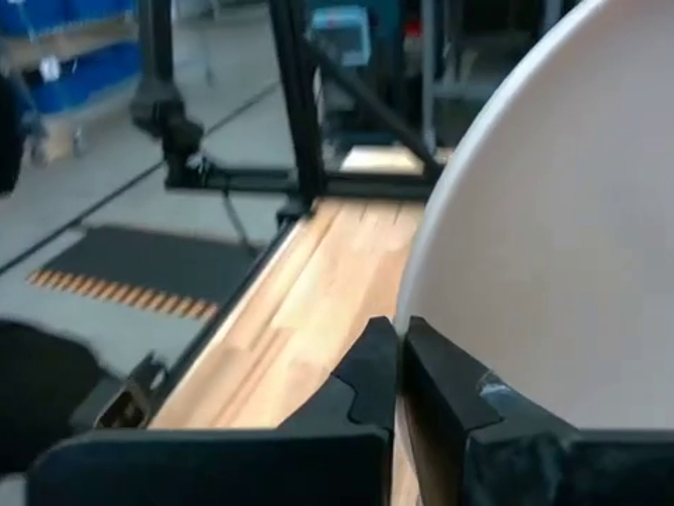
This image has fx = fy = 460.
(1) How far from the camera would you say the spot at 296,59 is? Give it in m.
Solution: ~0.591 metres.
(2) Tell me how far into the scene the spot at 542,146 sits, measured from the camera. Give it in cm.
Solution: ~10.4 centimetres.
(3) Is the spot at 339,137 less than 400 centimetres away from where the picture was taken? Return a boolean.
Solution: True
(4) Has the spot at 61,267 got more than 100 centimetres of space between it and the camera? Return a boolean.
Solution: True
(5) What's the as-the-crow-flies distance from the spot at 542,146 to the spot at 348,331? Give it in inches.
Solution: ~14.9 inches.
